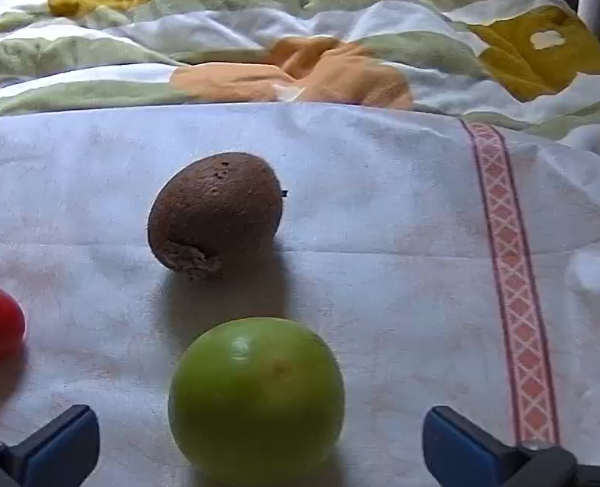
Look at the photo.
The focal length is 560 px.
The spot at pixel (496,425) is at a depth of 7 in.
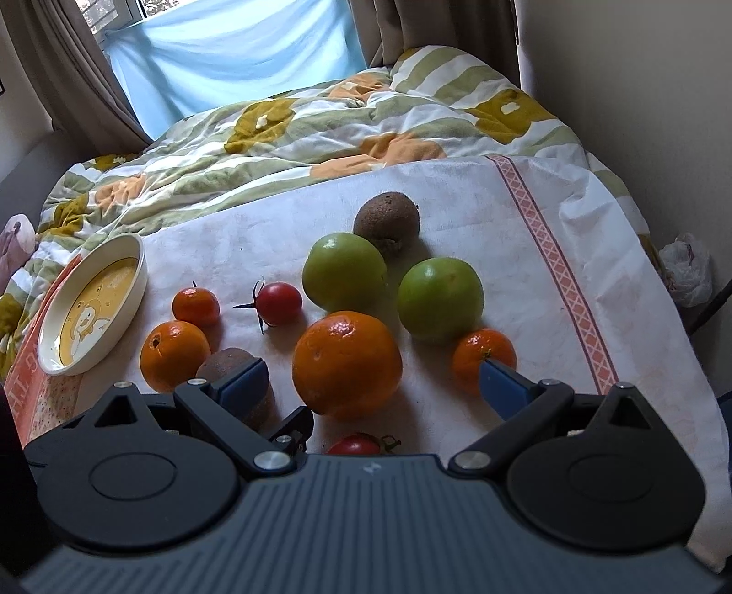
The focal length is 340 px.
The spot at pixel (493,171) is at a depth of 12 in.
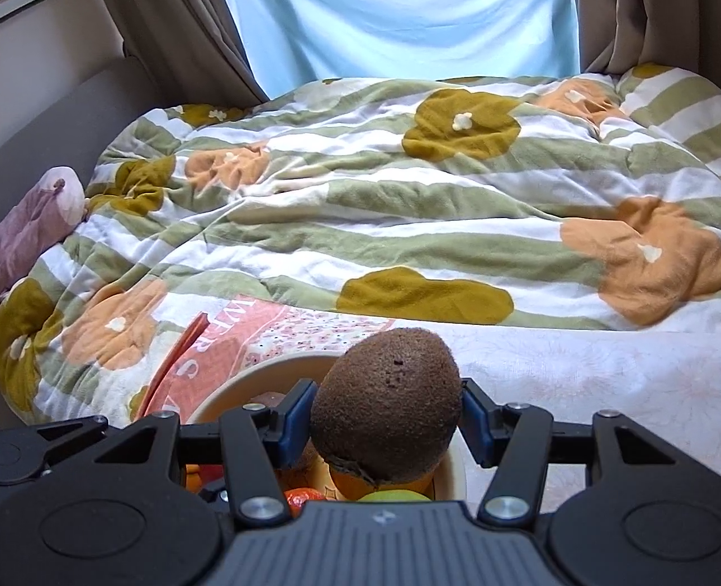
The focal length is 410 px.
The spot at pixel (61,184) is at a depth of 32 in.
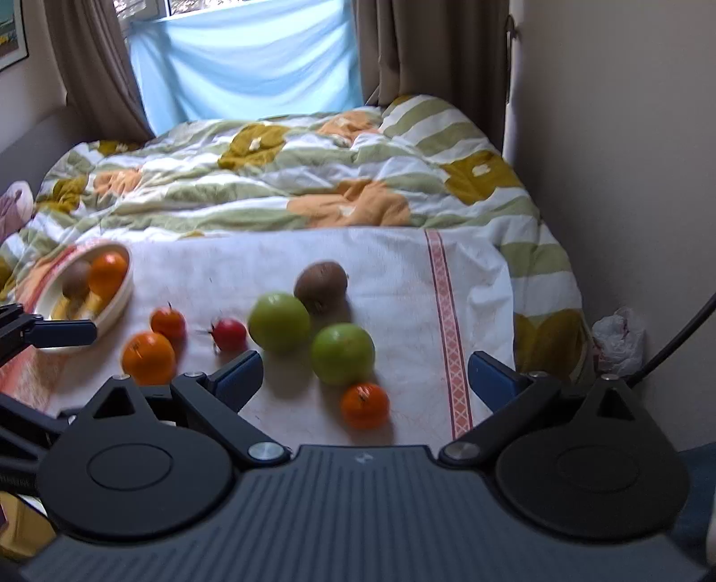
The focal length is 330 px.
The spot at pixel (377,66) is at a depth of 43 in.
